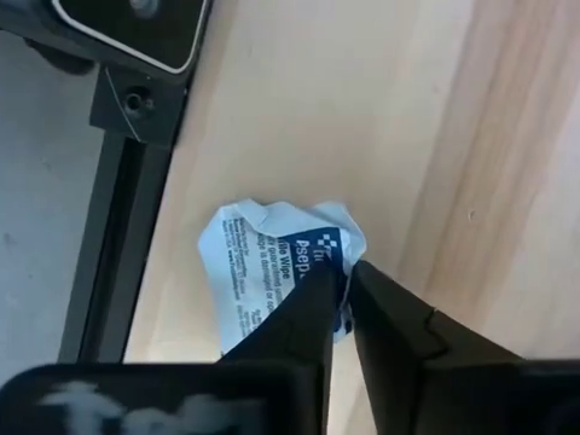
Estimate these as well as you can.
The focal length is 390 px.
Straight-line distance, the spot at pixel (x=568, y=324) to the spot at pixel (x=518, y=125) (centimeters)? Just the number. 5.3
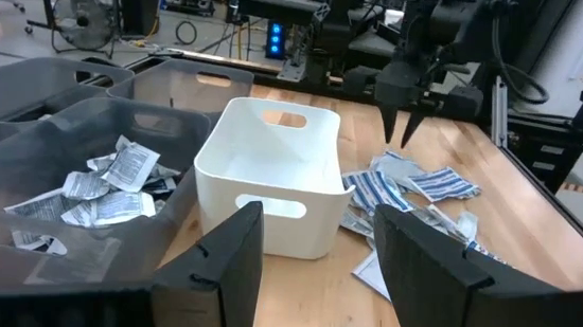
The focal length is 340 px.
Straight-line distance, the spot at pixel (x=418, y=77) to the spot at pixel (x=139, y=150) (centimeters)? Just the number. 32.0
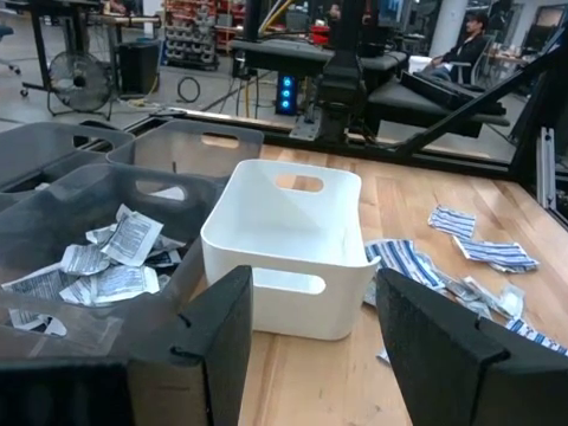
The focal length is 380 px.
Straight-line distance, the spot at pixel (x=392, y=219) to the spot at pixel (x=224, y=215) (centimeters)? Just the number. 27.3
